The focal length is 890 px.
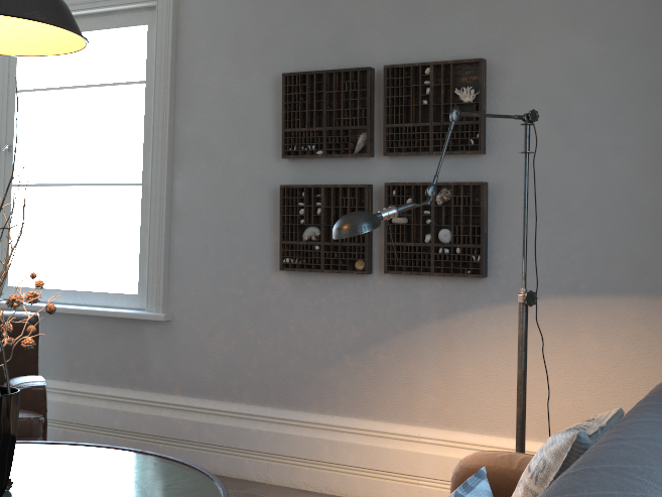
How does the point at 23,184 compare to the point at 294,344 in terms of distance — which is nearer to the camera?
the point at 294,344

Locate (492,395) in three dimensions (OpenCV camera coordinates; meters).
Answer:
(0.70, 0.63, 3.89)

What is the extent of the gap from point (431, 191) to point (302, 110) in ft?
5.14

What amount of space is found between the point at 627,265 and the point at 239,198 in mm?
1900

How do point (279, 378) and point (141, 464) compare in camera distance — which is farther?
point (279, 378)

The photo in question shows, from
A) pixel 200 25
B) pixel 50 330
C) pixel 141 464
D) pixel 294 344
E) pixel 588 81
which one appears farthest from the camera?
pixel 50 330

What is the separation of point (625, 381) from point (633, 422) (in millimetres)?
1992

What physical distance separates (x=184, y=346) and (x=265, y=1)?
1.80m

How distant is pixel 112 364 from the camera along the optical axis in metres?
4.85

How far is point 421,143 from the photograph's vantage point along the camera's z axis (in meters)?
4.00

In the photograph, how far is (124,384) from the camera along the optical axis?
4.81 m

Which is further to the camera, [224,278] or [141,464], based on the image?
[224,278]

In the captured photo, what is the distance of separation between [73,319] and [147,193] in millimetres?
842

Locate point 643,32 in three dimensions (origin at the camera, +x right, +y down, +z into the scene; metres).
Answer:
(1.27, -0.88, 3.62)

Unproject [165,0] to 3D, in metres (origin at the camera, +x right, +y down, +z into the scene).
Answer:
(-0.88, -1.32, 4.70)

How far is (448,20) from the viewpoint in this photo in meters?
4.00

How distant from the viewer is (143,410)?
15.5 feet

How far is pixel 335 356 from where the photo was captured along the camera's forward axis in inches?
167

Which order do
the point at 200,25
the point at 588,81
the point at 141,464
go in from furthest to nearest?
the point at 200,25 > the point at 588,81 > the point at 141,464

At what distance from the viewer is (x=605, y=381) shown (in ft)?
12.1

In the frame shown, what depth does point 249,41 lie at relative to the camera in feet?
14.7

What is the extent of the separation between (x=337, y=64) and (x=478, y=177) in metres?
0.90

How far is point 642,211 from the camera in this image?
361cm
